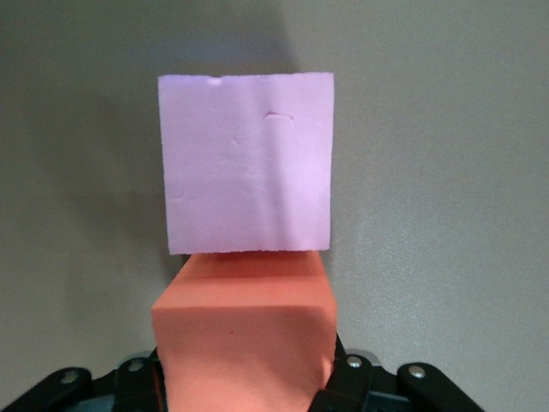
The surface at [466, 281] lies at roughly 0.182 metres from the camera.
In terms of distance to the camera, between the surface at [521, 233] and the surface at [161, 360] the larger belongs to the surface at [521, 233].
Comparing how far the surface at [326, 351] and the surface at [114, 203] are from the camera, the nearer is the surface at [326, 351].
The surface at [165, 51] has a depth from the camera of 0.166 metres.
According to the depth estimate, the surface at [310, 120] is 0.113 metres from the camera.
